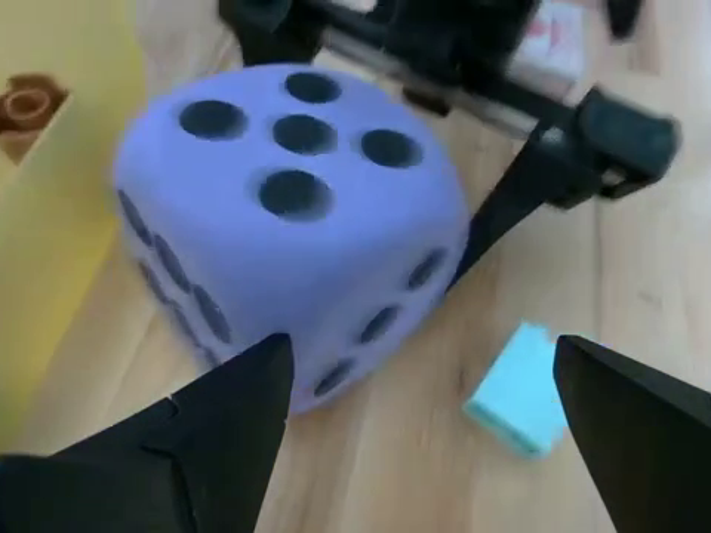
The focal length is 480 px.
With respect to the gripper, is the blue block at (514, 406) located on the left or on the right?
Right.
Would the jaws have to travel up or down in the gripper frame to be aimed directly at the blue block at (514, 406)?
Down.
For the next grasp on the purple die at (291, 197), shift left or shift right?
Left.
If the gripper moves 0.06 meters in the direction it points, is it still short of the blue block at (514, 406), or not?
No.
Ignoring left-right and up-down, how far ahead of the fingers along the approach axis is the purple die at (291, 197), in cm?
1.9 centimeters.
